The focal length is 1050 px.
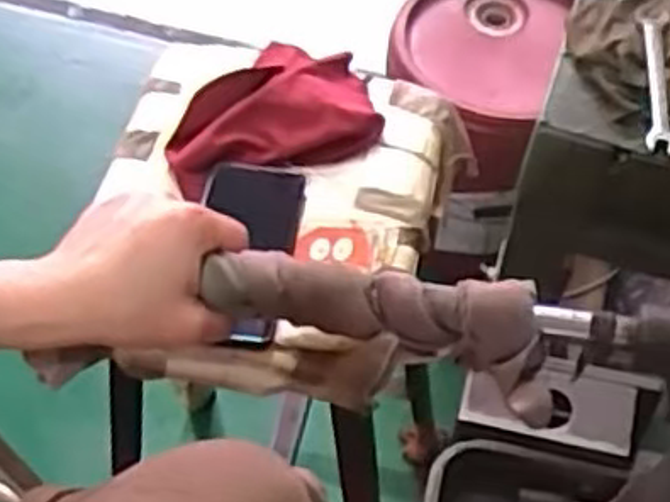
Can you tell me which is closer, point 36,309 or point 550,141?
point 36,309

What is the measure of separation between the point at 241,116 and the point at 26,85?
1.174m

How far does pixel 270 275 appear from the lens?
505 millimetres

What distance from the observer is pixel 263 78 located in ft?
2.836

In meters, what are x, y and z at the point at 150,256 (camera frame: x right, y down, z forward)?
(-0.085, 0.003, 0.492)

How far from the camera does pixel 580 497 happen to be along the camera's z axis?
2.194ft

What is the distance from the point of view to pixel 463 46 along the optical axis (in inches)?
58.06

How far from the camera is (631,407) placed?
0.679m

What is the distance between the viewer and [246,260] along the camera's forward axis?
0.522 metres

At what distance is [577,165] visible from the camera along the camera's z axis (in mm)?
882

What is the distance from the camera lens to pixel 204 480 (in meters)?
0.436

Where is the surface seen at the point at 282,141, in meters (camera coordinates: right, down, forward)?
(-0.041, -0.086, 0.848)

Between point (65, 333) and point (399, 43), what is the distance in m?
1.059

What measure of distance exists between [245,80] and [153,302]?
40.9 cm

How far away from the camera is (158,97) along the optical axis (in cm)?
89.4

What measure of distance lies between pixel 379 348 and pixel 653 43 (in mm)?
357

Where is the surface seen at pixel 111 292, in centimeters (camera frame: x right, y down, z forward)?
(-10.1, 1.9, 48.2)

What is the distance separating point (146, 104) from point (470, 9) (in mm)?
743

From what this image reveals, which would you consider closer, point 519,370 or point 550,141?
point 519,370

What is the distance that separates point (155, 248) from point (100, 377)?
925mm
